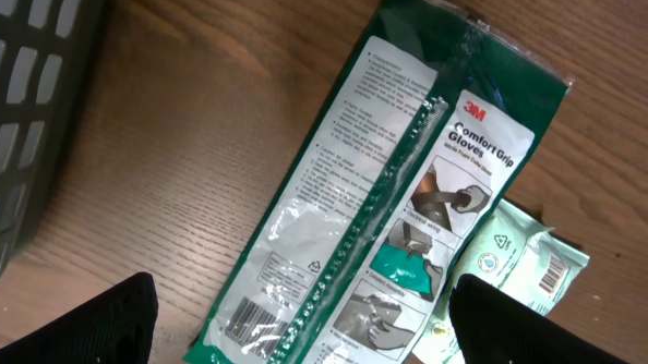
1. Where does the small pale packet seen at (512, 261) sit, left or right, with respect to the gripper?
right
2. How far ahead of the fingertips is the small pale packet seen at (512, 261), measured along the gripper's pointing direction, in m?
0.115
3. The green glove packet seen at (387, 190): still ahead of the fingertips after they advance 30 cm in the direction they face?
No.
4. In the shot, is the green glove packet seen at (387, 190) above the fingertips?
Yes.
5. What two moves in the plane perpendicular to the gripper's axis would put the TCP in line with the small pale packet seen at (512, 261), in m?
right 0.143, down 0.088
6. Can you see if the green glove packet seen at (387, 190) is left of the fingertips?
No.
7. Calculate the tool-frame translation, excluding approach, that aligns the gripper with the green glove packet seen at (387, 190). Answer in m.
right 0.058, down 0.043
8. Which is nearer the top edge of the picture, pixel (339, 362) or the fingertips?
The fingertips.
